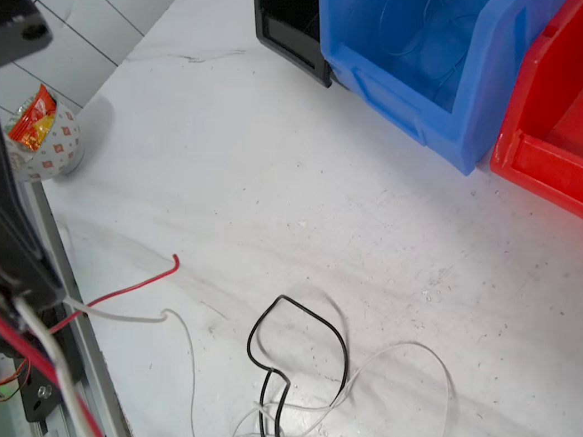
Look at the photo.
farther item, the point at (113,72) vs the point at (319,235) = point at (113,72)
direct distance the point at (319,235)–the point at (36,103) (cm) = 45.0
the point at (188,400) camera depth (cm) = 32.5
